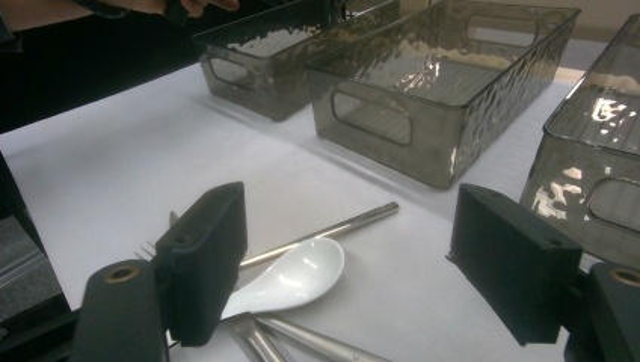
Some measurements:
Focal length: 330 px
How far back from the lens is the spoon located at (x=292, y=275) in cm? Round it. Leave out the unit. 22
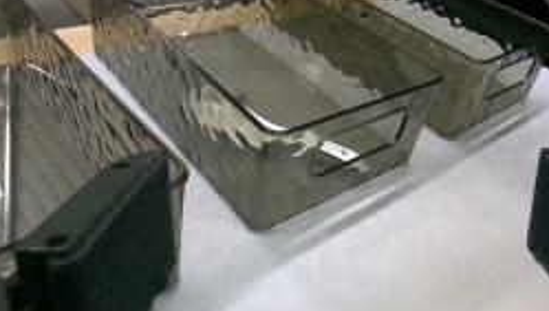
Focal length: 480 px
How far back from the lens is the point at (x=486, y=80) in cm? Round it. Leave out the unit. 37
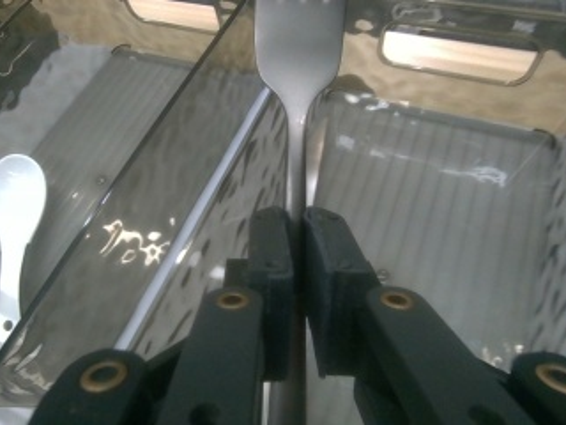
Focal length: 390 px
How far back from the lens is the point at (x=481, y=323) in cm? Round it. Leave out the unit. 21
